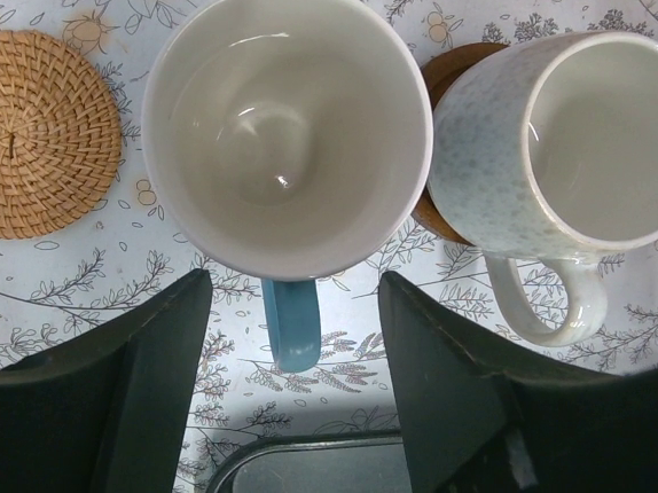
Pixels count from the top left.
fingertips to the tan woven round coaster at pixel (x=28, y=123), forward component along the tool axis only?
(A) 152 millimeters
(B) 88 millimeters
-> B
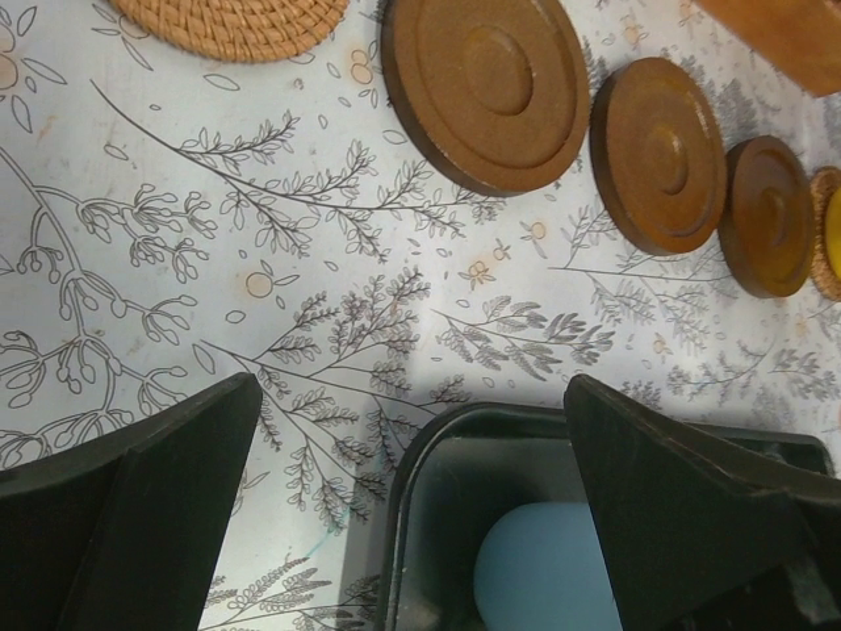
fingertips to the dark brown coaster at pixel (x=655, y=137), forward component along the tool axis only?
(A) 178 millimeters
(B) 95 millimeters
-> A
